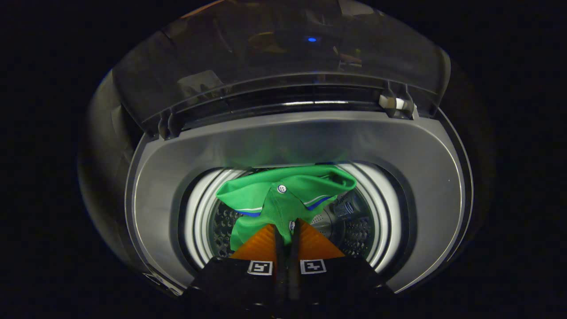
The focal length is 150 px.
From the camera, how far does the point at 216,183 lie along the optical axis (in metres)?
0.17

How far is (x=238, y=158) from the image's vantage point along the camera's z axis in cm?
13.4

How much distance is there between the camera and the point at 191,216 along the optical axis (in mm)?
155

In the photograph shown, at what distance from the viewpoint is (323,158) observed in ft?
0.43

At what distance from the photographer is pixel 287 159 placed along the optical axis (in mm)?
134

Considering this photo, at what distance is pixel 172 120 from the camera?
0.353ft

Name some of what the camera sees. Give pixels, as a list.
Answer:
- green shirt (284, 194)
- lid hinge (396, 104)
- washing machine drum (354, 231)

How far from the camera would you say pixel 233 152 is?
12.7 cm

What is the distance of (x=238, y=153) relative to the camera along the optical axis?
128 millimetres
